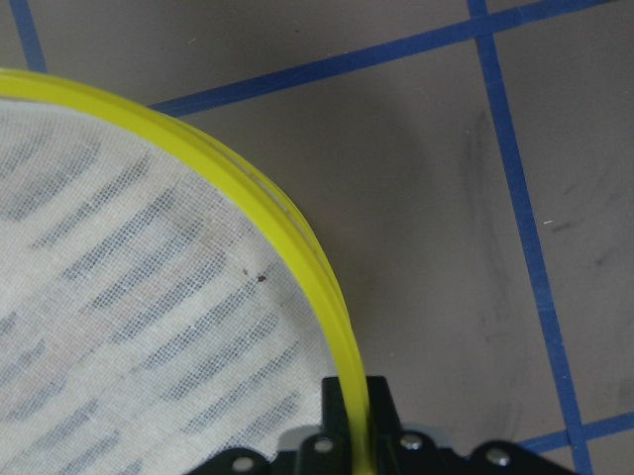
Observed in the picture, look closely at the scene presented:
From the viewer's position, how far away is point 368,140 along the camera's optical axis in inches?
9.91

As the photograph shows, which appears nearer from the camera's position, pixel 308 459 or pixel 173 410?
pixel 308 459

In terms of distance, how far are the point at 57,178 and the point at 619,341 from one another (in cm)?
29.2

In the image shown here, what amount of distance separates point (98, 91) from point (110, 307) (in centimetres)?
7.9

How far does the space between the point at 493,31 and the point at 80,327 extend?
24.6cm

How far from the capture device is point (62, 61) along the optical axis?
0.813 feet

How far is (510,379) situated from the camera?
26.0cm

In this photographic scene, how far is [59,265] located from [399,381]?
183 mm

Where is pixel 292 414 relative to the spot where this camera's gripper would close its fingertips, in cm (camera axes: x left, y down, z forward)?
(2.2, 0.7, 1.2)

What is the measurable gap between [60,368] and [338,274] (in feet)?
0.457

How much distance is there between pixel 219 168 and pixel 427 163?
15.5 centimetres

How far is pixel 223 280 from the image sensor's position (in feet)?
0.559

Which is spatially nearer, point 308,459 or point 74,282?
point 308,459

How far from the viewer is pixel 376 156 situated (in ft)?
0.827

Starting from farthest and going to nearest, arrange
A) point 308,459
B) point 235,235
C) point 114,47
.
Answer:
point 114,47
point 235,235
point 308,459

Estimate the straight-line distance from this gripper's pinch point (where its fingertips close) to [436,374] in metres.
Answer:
0.115

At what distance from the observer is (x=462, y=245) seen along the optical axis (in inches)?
10.06

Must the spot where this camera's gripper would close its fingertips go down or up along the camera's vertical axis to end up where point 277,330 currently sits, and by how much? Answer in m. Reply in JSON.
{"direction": "up", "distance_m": 0.025}

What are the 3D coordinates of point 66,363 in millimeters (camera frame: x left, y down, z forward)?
(96, 48, 170)

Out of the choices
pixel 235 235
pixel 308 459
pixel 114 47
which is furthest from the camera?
pixel 114 47

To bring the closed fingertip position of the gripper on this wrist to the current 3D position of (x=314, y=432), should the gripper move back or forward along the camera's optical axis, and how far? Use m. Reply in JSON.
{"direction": "back", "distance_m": 0.034}

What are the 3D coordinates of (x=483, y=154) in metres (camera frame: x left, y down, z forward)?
(-0.089, -0.044, 0.252)

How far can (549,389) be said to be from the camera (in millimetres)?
260

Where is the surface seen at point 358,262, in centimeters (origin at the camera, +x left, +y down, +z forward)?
(-2.0, 1.6, 25.6)

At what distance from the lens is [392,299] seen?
0.257 meters

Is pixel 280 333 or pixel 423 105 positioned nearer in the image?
pixel 280 333

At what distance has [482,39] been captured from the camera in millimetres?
249
